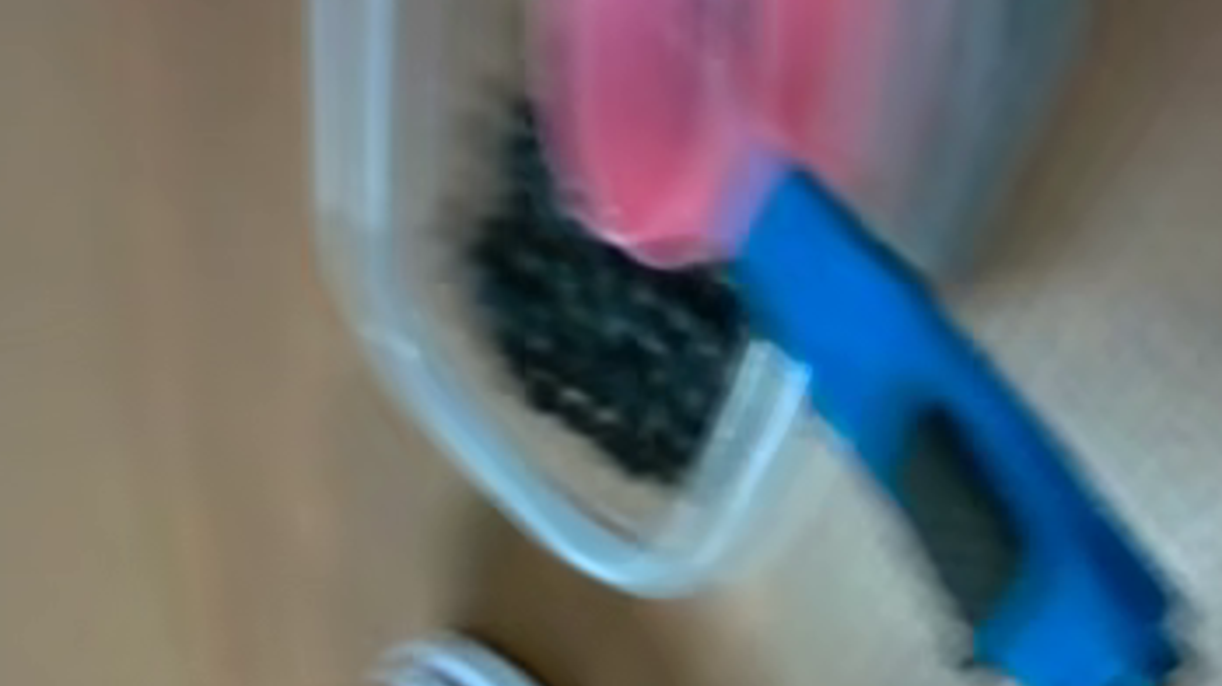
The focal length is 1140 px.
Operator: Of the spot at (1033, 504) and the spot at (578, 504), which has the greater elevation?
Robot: the spot at (1033, 504)
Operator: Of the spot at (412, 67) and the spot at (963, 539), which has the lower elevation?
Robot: the spot at (412, 67)
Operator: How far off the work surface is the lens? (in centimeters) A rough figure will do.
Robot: 19 centimetres
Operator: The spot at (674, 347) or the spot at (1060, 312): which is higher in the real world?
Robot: the spot at (674, 347)
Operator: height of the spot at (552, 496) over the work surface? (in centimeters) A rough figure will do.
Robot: 7 centimetres
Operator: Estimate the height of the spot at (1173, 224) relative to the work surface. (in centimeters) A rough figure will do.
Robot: 0 centimetres
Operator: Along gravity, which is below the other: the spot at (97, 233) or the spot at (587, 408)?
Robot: the spot at (97, 233)
